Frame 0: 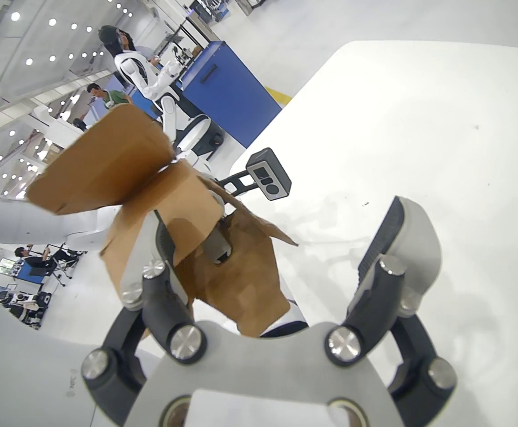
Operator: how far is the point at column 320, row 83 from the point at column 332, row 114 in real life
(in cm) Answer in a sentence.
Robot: Taking depth into account, the point at column 332, row 114 and the point at column 320, row 83 are 18.0 cm apart.
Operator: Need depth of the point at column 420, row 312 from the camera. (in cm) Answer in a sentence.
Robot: The point at column 420, row 312 lies at roughly 27.3 cm from the camera.
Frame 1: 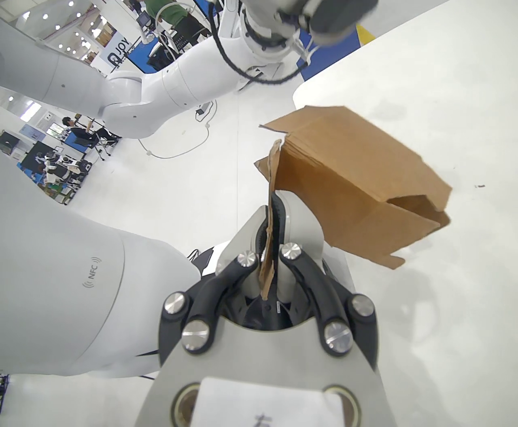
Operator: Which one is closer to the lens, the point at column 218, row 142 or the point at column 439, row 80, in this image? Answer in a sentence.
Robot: Looking at the point at column 218, row 142 and the point at column 439, row 80, what sits nearer the lens is the point at column 439, row 80.
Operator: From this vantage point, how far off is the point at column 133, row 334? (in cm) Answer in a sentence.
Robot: The estimated depth of the point at column 133, row 334 from the camera is 25.2 cm.
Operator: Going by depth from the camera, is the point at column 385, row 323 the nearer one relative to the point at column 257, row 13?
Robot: No
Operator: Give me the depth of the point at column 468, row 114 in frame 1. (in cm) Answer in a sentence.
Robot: The distance between the lens and the point at column 468, row 114 in frame 1 is 30.5 cm.
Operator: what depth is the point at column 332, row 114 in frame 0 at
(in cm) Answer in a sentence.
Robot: The depth at the point at column 332, row 114 in frame 0 is 53.8 cm.
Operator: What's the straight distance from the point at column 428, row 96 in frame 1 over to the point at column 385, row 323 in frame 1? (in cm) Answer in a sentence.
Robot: Between the point at column 428, row 96 in frame 1 and the point at column 385, row 323 in frame 1, the distance is 40.3 cm.
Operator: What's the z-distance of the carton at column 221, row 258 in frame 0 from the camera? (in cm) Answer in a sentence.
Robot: The range from the camera to the carton at column 221, row 258 in frame 0 is 19.5 cm.
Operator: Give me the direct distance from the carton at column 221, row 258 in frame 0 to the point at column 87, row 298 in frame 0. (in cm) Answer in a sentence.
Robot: Going straight from the carton at column 221, row 258 in frame 0 to the point at column 87, row 298 in frame 0 covers 430.0 cm.
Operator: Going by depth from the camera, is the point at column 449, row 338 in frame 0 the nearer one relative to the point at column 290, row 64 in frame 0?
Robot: Yes
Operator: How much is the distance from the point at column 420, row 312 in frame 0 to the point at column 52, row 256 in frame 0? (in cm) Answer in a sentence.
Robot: The real-world distance between the point at column 420, row 312 in frame 0 and the point at column 52, row 256 in frame 0 is approximately 638.3 cm.
